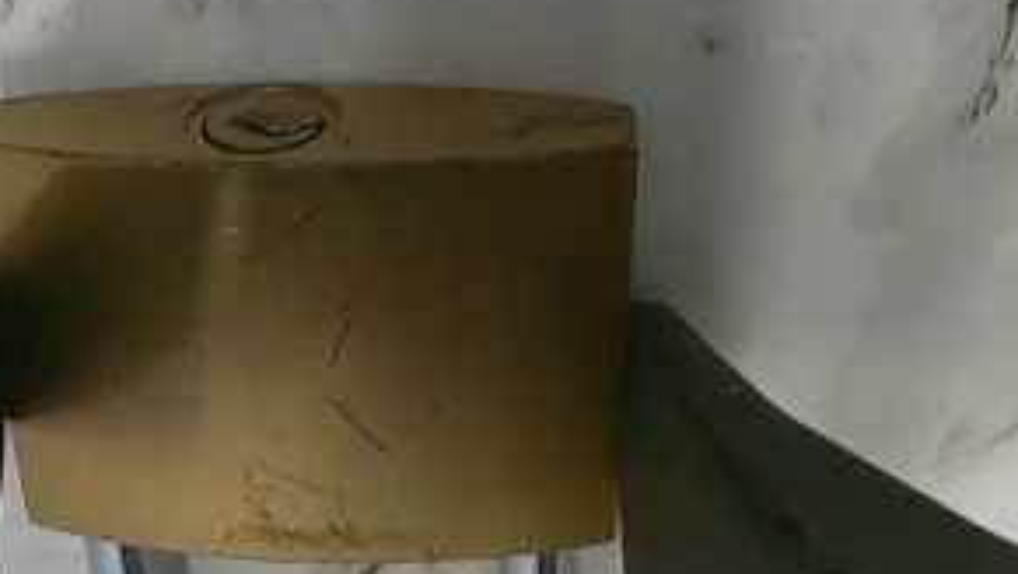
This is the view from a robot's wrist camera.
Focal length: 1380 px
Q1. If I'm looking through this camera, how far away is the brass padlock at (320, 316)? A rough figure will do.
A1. I'd estimate 13 cm.

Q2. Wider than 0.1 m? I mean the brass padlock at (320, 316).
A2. no

